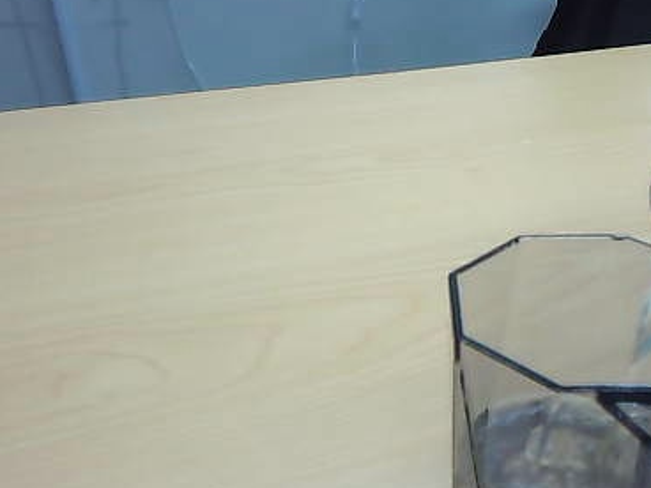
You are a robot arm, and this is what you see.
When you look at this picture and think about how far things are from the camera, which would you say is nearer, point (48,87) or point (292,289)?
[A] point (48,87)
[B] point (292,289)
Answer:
[B]
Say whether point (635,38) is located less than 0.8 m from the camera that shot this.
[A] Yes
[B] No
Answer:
[B]
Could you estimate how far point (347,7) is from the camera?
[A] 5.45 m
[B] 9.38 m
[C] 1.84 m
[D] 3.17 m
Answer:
[C]
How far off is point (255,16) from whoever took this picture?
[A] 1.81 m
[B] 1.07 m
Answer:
[A]
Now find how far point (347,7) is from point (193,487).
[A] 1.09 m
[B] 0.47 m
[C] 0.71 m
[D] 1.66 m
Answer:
[D]
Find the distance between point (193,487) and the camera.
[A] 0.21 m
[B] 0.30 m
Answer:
[B]
